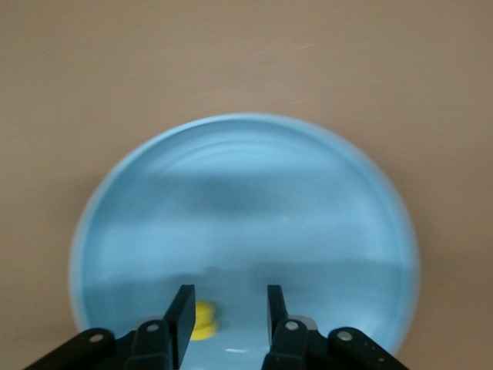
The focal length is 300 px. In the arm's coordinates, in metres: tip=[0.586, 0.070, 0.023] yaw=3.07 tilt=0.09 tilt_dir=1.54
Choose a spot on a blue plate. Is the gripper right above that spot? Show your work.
Blue plate: pixel (232, 204)
Where the gripper would land: (232, 277)
Error right in the picture: about 0.002 m
Error up in the picture: about 0.047 m
Picture right, in the arm's axes = (cos(yaw), sin(yaw)) = (cos(3.07), sin(3.07)) = (-0.997, 0.072)
Picture up, in the arm's axes = (-sin(yaw), cos(yaw)) = (-0.072, -0.997)
Move = error right * picture right + error up * picture up = 0.002 * (-0.997, 0.072) + 0.047 * (-0.072, -0.997) = (-0.005, -0.047) m
Goal = tip + move = (0.586, 0.070) + (-0.005, -0.047) = (0.581, 0.023) m
Length of the move = sqrt((-0.005)^2 + (-0.047)^2) = 0.047 m
Lined up (within 0.02 m)? 0.047 >= 0.02, so no
